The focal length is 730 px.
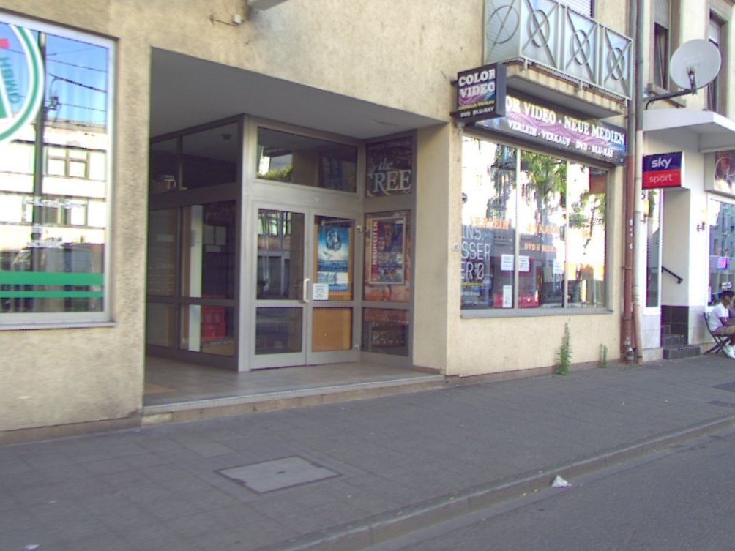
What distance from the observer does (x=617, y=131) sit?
1186 centimetres

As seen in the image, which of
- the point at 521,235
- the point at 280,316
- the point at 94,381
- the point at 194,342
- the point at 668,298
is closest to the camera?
the point at 94,381

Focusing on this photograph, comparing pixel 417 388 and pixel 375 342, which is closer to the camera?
pixel 417 388

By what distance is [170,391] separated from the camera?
22.3 ft

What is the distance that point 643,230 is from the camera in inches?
504

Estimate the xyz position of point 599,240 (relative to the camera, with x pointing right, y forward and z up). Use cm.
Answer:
(384, 1247, 56)

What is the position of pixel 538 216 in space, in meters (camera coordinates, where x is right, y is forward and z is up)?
(2.59, 11.38, 0.87)

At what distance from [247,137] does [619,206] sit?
22.0 ft

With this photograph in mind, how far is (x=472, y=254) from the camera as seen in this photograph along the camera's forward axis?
10.1 m

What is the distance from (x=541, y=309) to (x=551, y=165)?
2388 mm

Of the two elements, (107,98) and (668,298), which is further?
(668,298)

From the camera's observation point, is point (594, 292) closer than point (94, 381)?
No

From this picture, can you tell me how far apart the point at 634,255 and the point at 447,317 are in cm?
477

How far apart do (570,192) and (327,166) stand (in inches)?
158

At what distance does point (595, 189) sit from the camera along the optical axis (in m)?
12.6

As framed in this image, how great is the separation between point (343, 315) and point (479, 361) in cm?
190

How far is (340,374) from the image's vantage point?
27.1 feet

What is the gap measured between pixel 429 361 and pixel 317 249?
79.7 inches

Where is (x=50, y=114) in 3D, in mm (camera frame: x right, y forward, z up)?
(-2683, 5958, 1311)

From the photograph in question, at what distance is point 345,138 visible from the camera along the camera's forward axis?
9.96 m

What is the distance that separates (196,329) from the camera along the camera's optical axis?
10632 millimetres

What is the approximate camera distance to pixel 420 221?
9.46 m

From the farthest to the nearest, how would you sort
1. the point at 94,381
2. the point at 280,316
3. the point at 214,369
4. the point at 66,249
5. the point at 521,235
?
the point at 280,316
the point at 521,235
the point at 214,369
the point at 66,249
the point at 94,381
